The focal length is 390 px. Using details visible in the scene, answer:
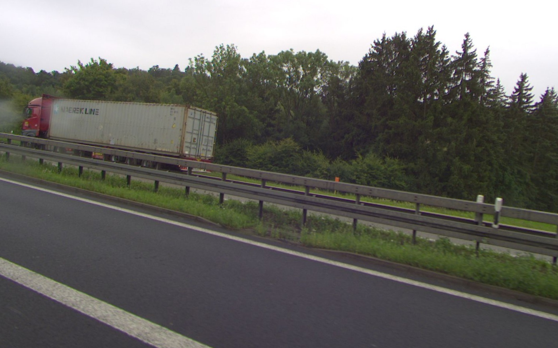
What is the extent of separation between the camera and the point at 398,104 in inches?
1747

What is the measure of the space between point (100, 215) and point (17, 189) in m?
3.99

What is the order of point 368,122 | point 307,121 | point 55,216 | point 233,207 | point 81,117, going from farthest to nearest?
point 307,121, point 368,122, point 81,117, point 233,207, point 55,216

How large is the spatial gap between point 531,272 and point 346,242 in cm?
327

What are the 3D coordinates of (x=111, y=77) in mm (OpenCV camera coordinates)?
(-17559, -9765, 41888)

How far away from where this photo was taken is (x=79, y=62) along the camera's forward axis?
44.8 meters

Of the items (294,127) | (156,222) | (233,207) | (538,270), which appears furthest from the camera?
(294,127)

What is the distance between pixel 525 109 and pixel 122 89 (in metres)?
47.6

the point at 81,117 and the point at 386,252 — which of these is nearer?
the point at 386,252

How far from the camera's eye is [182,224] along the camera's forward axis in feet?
28.7

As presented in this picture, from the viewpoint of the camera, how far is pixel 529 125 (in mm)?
51508

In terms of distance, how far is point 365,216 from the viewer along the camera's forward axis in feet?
28.2

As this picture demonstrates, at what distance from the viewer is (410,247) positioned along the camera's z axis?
7.71 metres

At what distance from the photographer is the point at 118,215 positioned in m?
8.98

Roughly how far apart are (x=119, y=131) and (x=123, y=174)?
11.1 m

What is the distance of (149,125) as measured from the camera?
845 inches

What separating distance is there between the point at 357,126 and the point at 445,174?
50.4ft

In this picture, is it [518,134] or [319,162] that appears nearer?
[319,162]

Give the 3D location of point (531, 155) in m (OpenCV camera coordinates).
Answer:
(29.64, -2.06, 44.64)

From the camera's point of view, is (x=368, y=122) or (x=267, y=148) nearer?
(x=267, y=148)

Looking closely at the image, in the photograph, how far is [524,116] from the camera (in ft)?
150

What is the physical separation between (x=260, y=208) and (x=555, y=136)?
1983 inches

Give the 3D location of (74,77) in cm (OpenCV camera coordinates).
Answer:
(-2165, -986, 4233)
